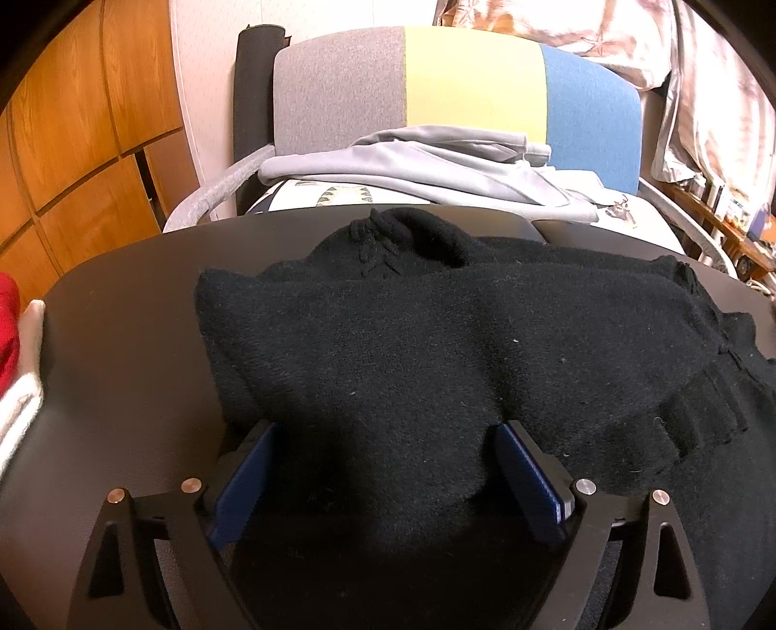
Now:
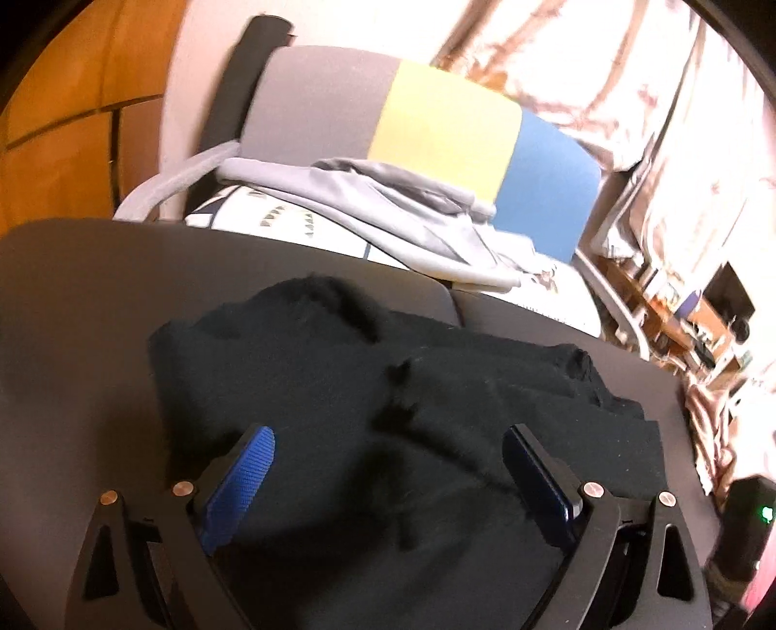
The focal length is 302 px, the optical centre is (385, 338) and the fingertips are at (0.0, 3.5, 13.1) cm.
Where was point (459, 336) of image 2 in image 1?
[556, 252]
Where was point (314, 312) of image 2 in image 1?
[384, 251]
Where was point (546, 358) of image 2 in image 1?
[652, 270]
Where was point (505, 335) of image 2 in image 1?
[603, 250]
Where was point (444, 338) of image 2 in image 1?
[540, 255]
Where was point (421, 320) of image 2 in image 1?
[510, 241]
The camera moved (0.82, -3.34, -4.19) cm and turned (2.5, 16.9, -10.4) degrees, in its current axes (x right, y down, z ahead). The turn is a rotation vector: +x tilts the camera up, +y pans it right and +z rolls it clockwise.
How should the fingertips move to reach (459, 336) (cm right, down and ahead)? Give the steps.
Same point in image 1: (556, 252)
Lens distortion: too large to triangulate
Depth: about 26.0 cm
Right of the camera: about 6.5 cm
Down from the camera: about -0.3 cm
Offset = (right, down, depth) - fingertips = (6.5, -0.3, 26.0) - (0.0, 3.5, 13.1) = (6.5, -3.8, 12.9) cm
Between the fingers? no
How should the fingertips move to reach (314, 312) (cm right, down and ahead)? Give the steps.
Same point in image 1: (384, 251)
Lens distortion: small
With the camera's turn undone = (384, 251) rotated by (-2.5, -16.9, 10.4) degrees = (309, 255)
Parallax in y = 255 - 312 = -57 px
Pixels from centre = 255 - 338 = -83 px
Depth = (focal length * move down - pixels from centre * move ahead) / parallax = (302 * (-3.34) - (-83) * (-4.19)) / (-57) = (-1008.68 - 347.77) / (-57) = -1356.45 / (-57) = 23.8 cm
Right of the camera: about -5.8 cm
Down from the camera: about -2.2 cm
Offset = (right, down, depth) - fingertips = (-5.8, -2.2, 23.8) - (0.0, 3.5, 13.1) = (-5.8, -5.7, 10.7) cm
Between the fingers? no
